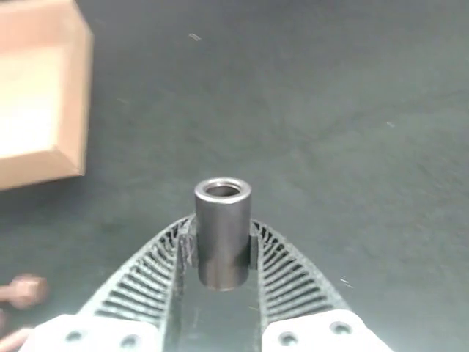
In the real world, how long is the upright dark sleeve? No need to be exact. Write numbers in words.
Forty-one millimetres
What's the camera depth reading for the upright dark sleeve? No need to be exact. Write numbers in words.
One hundred ten millimetres
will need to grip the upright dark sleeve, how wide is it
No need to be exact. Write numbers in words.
Eighteen millimetres
